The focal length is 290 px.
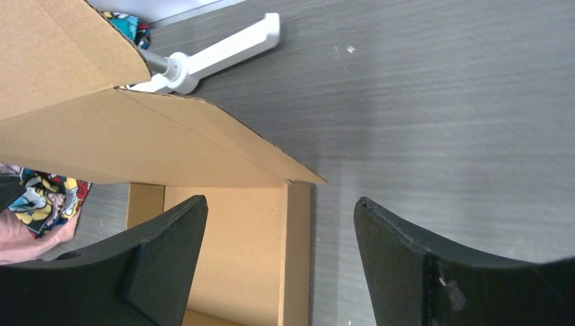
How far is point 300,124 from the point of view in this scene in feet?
1.196

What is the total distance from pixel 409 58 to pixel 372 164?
0.388 ft

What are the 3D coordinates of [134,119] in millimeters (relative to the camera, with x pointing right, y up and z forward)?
(-92, 29, 180)

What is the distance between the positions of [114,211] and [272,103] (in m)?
0.367

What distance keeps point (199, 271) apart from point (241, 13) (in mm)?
382

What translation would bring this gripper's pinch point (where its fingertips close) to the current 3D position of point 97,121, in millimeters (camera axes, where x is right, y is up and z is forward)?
(-120, 48, 42)

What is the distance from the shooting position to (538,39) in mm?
257

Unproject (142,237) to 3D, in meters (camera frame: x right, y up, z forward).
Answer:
(-0.044, -0.022, 0.090)

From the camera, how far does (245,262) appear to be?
38.0 centimetres

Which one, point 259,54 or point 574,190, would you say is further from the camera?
point 259,54

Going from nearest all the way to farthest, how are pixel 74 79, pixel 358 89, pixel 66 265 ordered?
pixel 66 265, pixel 74 79, pixel 358 89

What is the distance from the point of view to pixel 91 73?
0.139 metres

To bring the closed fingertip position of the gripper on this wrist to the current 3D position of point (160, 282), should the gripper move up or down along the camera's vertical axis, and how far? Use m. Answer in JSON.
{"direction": "down", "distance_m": 0.020}

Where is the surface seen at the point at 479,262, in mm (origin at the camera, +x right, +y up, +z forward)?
(43, -21, 64)

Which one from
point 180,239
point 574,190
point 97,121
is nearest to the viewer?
point 180,239

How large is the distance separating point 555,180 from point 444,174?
81 millimetres

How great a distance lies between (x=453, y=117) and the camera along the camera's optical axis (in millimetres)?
282

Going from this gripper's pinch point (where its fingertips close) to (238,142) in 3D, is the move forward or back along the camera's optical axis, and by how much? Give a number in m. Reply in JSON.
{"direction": "forward", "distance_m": 0.051}

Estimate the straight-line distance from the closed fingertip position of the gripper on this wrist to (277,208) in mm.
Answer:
218

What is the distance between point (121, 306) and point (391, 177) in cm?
27.8

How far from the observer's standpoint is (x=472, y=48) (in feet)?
0.921

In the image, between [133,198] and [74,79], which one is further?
[133,198]

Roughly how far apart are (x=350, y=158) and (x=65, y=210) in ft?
1.937

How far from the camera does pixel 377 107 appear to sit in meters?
0.320

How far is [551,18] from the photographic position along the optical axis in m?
0.254

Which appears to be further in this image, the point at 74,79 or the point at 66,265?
the point at 74,79

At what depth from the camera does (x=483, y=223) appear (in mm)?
261
